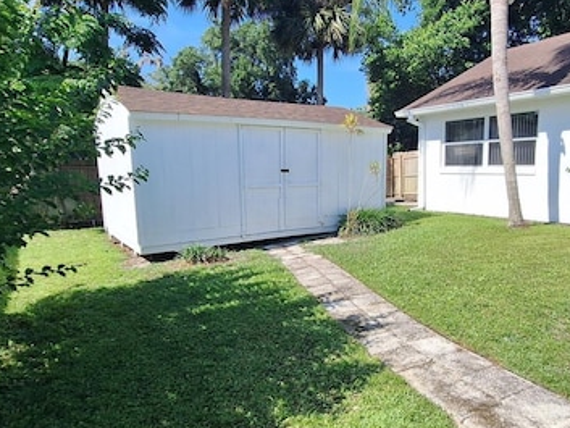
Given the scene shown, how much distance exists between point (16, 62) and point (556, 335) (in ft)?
14.0

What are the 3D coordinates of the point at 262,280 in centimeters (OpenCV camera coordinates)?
(-25, 85, 552)

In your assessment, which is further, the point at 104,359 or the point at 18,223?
the point at 104,359

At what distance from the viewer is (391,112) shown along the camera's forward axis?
18361 millimetres

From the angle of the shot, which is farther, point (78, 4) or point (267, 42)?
point (267, 42)

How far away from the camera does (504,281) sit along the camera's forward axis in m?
4.65

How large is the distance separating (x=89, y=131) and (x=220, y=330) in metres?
1.99

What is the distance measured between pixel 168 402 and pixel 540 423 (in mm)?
2293

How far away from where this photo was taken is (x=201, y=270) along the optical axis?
20.3ft

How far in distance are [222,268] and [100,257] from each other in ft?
7.81

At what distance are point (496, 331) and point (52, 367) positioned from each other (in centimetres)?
358

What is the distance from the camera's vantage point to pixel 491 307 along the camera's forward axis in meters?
3.97

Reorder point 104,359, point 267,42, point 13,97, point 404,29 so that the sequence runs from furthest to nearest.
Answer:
point 267,42 > point 404,29 > point 104,359 > point 13,97

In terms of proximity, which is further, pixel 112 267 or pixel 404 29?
pixel 404 29

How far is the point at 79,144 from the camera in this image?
329cm

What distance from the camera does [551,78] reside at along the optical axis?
813 cm

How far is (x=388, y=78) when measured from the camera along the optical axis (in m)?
17.3

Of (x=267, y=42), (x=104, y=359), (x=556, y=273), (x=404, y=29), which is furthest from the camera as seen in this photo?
(x=267, y=42)

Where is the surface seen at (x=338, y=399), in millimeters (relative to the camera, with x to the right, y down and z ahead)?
(364, 1212, 2714)

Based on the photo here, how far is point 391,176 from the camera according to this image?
617 inches

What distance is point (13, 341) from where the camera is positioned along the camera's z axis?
3.94 metres

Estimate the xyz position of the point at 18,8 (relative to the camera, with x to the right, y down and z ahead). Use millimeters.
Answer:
(-1465, -1152, 2626)

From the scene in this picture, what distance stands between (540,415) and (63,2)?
4.82 metres
